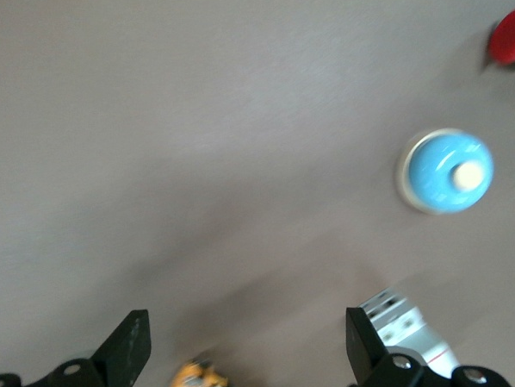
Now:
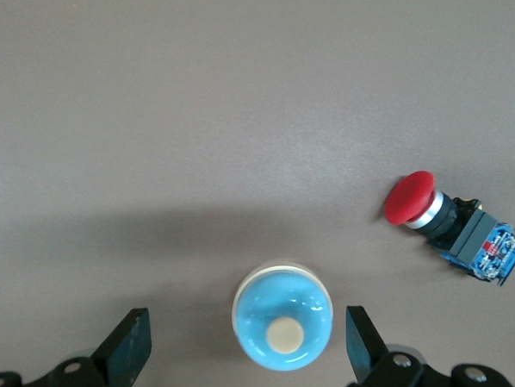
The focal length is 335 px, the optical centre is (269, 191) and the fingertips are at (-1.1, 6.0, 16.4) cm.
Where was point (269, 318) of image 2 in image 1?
[447, 172]
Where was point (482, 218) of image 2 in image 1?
out of view
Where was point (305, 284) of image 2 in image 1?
[455, 138]
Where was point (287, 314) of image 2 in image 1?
[460, 162]
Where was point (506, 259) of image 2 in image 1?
out of view
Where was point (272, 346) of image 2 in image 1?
[466, 186]
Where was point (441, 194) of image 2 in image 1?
out of view
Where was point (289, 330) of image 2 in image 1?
[469, 171]
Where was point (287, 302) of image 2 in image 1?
[454, 156]
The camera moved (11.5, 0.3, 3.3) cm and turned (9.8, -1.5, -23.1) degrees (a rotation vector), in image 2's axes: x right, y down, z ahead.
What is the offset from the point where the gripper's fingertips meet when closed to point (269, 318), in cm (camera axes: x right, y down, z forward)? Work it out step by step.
Same point in image 1: (447, 172)
Lens distortion: small
Corrected for the turn = (447, 172) rotated by (-9.8, 1.5, 23.1) degrees = (444, 304)
Shift in x = 444 - 269 = 175 px
Pixels from centre = 444 - 269 = 175 px
Depth = (focal length * move right - pixels from centre * move ahead) / shift = (335 * 11.5 - 175 * 3.3) / 175 = (3852.5 - 577.5) / 175 = 3275 / 175 = 18.7 cm
Right of the camera = (x - centre x) * depth / focal length = (269 - 269) * 18.7 / 335 = 0.0 cm
Down from the camera = (y - centre y) * depth / focal length = (318 - 191) * 18.7 / 335 = 7.1 cm
Offset = (right, down, depth) - fingertips = (0.0, 7.1, 18.7) - (-1.1, 6.0, 16.4) = (1.1, 1.1, 2.3) cm
Would closing now pinch that exact spot? no
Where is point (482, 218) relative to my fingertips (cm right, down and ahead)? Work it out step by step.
Same point in image 1: out of view, so can't triangulate
Estimated depth: about 19.6 cm
Right of the camera = (x - centre x) * depth / focal length = (482 - 269) * 19.6 / 335 = 12.5 cm
Down from the camera = (y - centre y) * depth / focal length = (218 - 191) * 19.6 / 335 = 1.6 cm
Offset = (right, down, depth) - fingertips = (12.5, 1.6, 19.6) - (-1.1, 6.0, 16.4) = (13.6, -4.4, 3.2) cm
Would closing now pinch that exact spot? no
